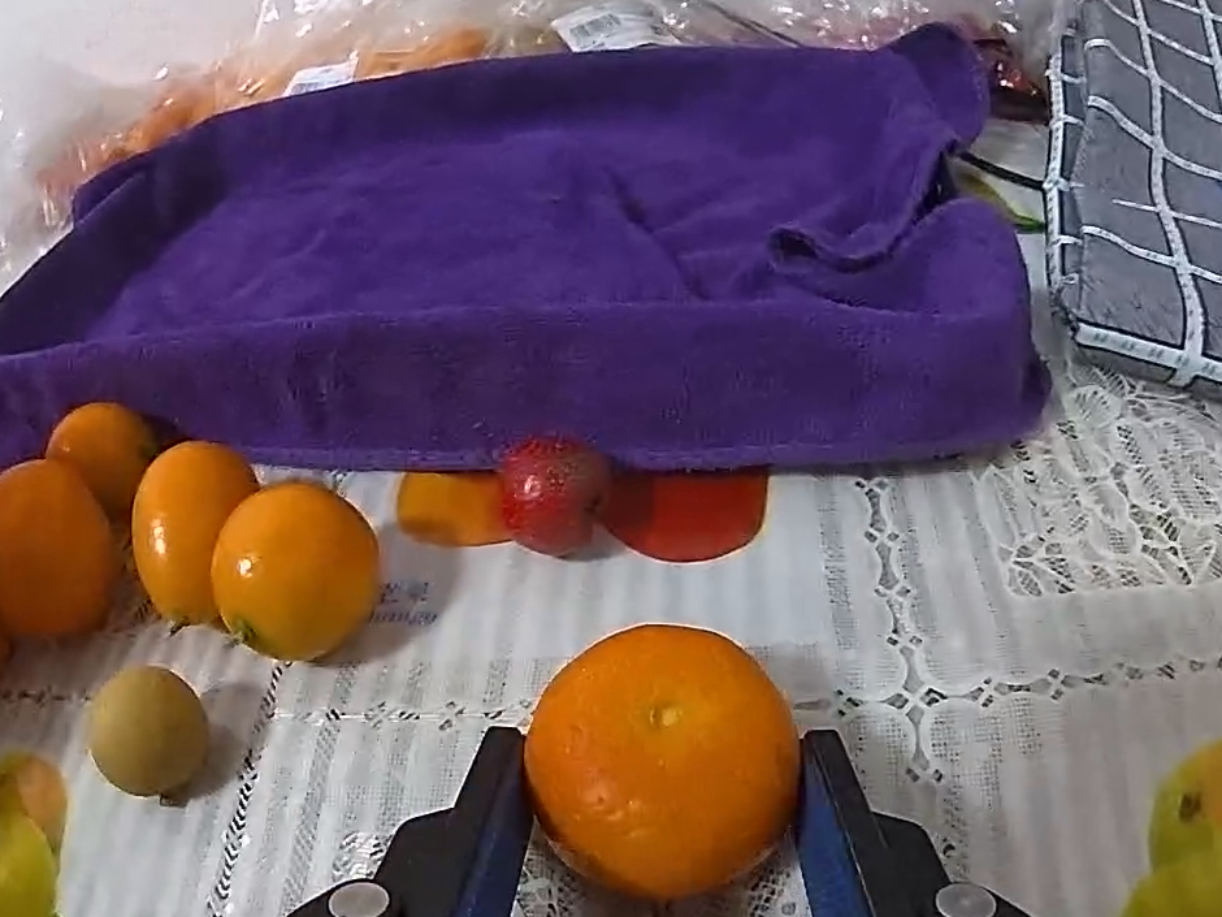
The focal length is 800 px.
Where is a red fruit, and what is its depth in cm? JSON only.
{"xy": [557, 480], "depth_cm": 15.1}
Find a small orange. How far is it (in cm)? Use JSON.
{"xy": [658, 744], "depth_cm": 10.2}
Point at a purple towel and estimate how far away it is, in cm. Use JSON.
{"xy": [664, 258], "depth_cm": 20.2}
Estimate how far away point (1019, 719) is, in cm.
12.8
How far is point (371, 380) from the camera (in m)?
0.165
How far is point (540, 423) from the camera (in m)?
0.165
